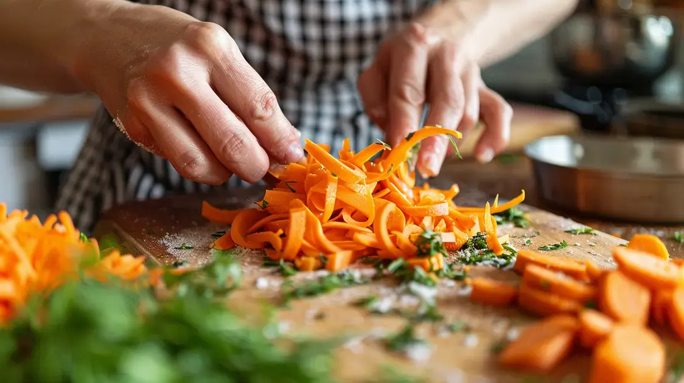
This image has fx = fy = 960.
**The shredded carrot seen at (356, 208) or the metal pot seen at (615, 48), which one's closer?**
shredded carrot

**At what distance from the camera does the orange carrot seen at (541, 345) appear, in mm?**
475

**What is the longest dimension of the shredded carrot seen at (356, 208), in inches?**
8.1

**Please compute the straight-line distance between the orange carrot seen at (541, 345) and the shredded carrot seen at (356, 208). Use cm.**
17.7

